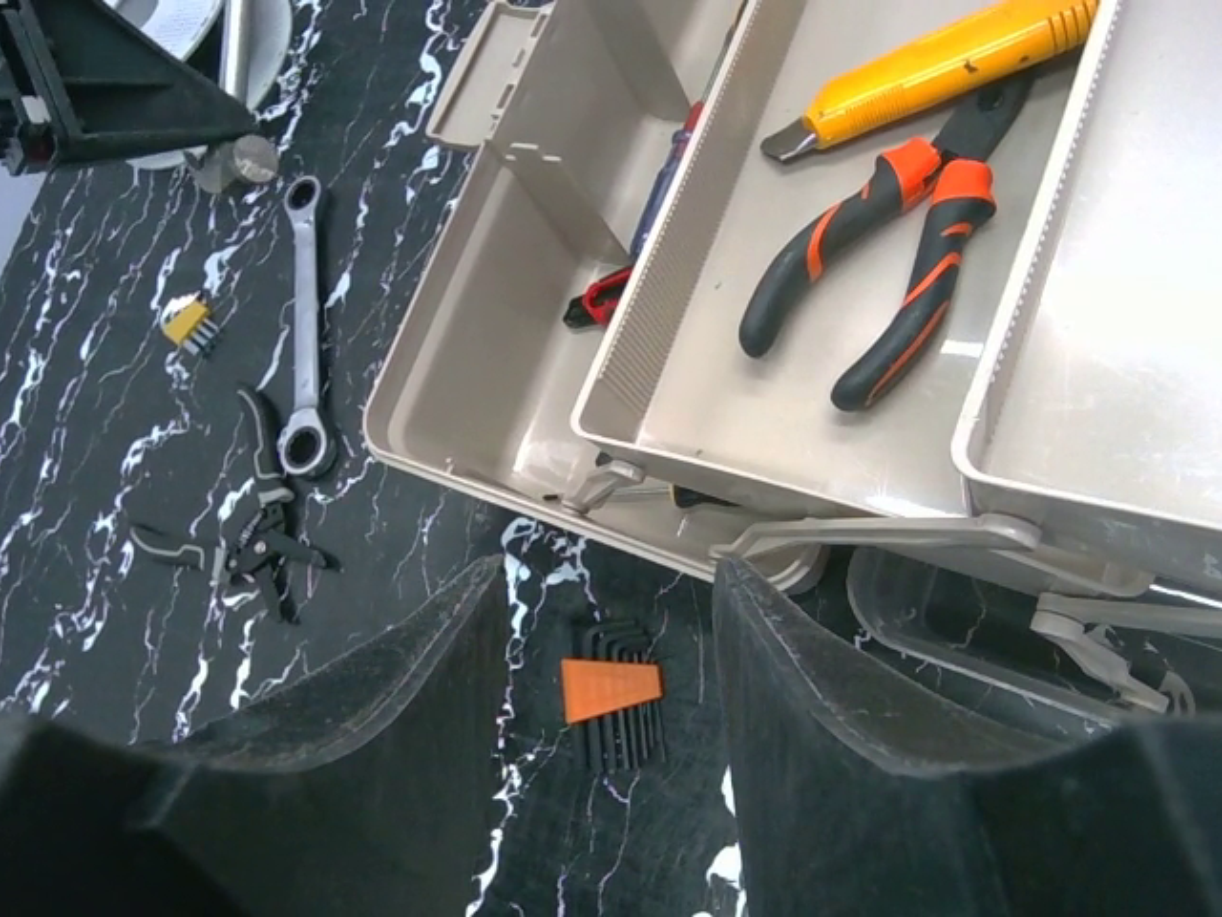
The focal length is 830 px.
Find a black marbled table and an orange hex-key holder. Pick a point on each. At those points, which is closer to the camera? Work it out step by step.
Black marbled table: at (54, 476), depth ~ 61.1 cm
Orange hex-key holder: at (610, 688), depth ~ 40.5 cm
Depths: 40.5 < 61.1
Closer to the camera: orange hex-key holder
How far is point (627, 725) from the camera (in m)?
0.402
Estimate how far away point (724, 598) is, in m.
0.144
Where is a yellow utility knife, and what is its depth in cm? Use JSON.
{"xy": [932, 67], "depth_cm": 28.5}
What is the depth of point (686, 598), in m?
0.414
